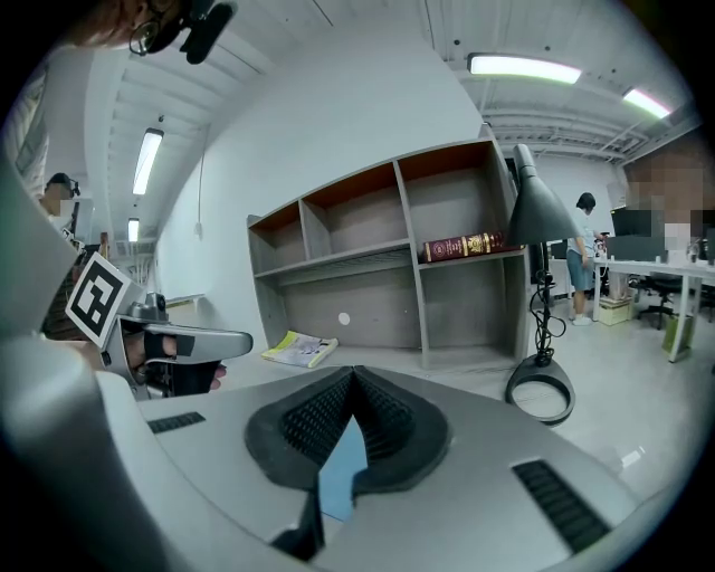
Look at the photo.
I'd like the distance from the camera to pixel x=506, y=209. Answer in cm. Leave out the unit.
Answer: 31.3
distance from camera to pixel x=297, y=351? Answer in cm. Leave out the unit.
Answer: 61.6
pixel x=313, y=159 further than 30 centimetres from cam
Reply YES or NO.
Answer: YES
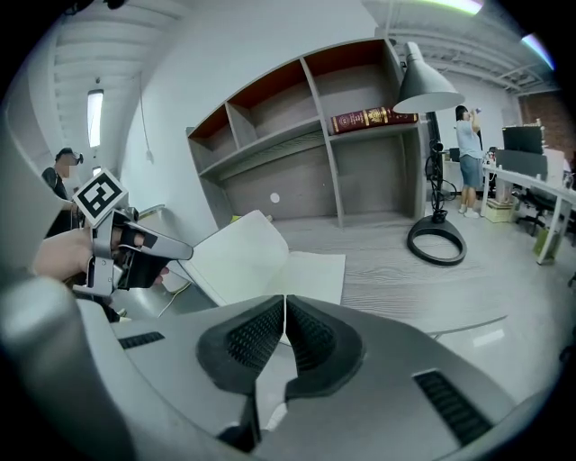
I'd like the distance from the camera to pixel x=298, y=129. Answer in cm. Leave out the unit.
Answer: 36.8
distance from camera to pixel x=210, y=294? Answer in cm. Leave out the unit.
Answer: 18.8
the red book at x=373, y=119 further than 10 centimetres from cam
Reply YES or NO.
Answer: YES
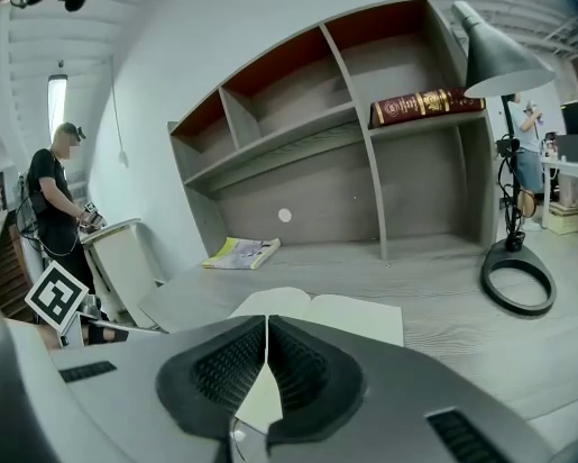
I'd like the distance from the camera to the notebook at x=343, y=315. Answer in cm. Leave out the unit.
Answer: 25.2
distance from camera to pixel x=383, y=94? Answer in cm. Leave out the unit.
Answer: 34.1
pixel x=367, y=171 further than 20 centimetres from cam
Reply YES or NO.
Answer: YES
